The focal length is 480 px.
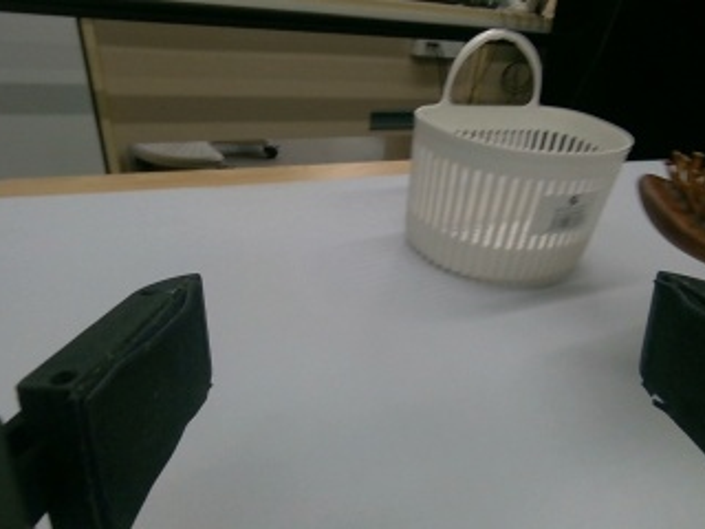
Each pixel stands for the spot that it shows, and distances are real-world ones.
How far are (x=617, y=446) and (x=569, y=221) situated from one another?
6.00 inches

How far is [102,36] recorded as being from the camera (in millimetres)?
1225

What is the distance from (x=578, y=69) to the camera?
138.7 cm

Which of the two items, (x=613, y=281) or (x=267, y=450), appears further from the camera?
(x=613, y=281)

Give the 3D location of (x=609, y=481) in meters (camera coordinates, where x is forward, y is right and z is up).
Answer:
(0.208, 0.115, -0.097)

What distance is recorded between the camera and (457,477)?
0.674 ft

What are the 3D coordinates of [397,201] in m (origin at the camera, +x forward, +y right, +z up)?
(0.456, 0.043, 0.060)

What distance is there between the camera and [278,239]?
375mm

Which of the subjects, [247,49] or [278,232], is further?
[247,49]

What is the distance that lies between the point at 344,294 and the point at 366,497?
14.5cm

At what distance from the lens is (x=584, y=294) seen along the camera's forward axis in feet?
1.12

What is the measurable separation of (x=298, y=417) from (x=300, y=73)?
1392mm

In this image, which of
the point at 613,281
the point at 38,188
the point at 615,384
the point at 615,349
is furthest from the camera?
the point at 38,188

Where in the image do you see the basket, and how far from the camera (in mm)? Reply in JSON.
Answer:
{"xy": [512, 186], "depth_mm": 298}

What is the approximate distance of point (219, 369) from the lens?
25.1 cm

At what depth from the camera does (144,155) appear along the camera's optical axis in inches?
75.46

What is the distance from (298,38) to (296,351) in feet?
4.37

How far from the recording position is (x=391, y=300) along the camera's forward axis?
0.32 meters
